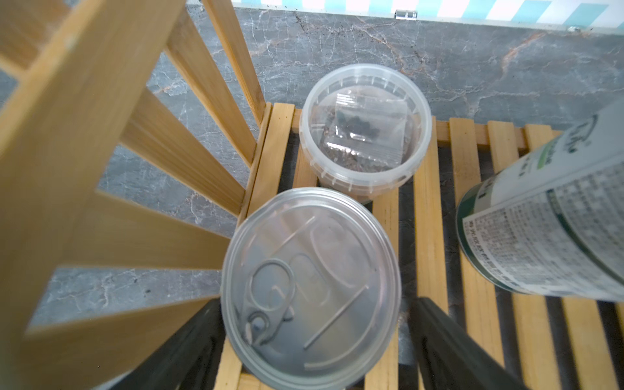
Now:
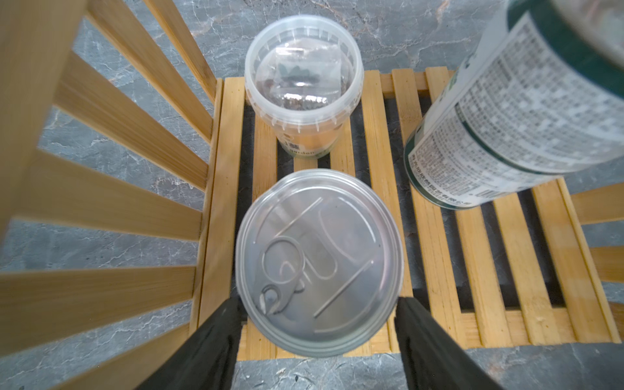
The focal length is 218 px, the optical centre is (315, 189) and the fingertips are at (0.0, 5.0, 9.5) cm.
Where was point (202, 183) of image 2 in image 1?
[237, 209]
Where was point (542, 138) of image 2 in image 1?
out of view
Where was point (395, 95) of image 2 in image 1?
[450, 145]
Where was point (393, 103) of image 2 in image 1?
[447, 153]
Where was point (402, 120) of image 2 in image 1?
[457, 175]
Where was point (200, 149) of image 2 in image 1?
[239, 169]
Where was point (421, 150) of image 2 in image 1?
[484, 221]
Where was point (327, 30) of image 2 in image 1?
[394, 82]
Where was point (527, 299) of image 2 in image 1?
out of view
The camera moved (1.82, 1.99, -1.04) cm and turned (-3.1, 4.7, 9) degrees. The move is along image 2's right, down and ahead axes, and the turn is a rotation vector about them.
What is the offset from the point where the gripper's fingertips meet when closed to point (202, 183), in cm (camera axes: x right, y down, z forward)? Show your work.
Same point in image 1: (237, 209)
Lens distortion: small
Corrected for the turn = (237, 209) rotated by (3.1, -4.7, -9) degrees = (220, 211)
Parallax in y = 211 - 183 = 28 px
Pixels from centre = 211 - 189 = 22 px
Depth = (focal length × move down - pixels from centre × move ahead) / parallax = (218 × 1.99 - 22 × (-1.04)) / 28 = (433.82 - (-22.88)) / 28 = 456.7 / 28 = 16.3 cm
Right of the camera = (x - centre x) × depth / focal length = (202 - 315) × 16.3 / 218 = -8.4 cm
Down from the camera = (y - centre y) × depth / focal length = (183 - 189) × 16.3 / 218 = -0.4 cm
From the fingertips = (right, down, depth) - fingertips = (-8.4, -0.4, 16.3) - (0.0, 5.0, 9.5) = (-8.4, -5.4, 6.8) cm
Would the fingertips close on that exact spot? no
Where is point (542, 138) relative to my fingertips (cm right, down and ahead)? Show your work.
Same point in image 1: out of view, so can't triangulate
Estimated depth ≈ 8.1 cm
Right of the camera ≈ 8.4 cm
Down from the camera ≈ -1.7 cm
From the fingertips = (right, down, depth) - fingertips = (8.4, -1.7, 8.1) - (0.0, 5.0, 9.5) = (8.4, -6.7, -1.4) cm
Would the fingertips close on that exact spot? no
